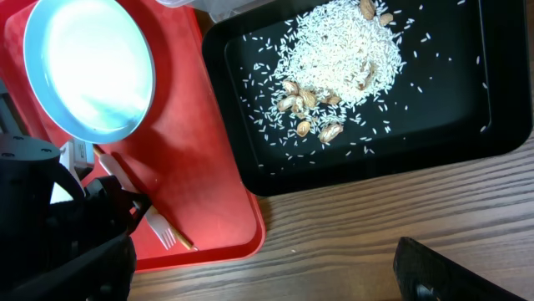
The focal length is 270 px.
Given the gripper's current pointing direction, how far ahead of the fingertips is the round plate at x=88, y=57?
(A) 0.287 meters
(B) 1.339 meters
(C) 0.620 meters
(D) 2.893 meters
A

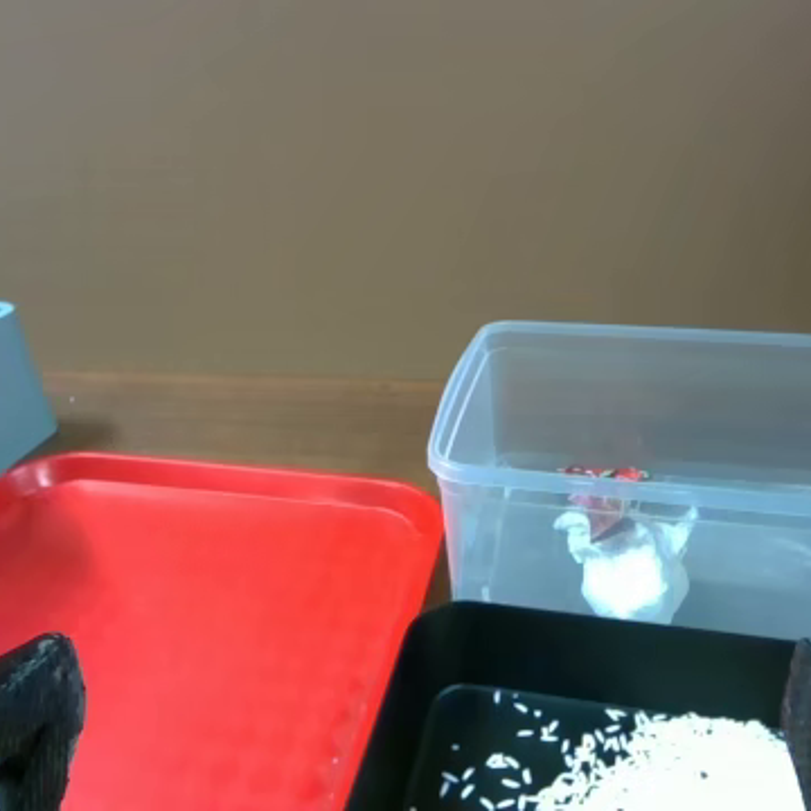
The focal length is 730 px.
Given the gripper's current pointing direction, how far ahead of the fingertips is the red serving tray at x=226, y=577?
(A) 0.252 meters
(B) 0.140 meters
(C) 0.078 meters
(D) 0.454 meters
A

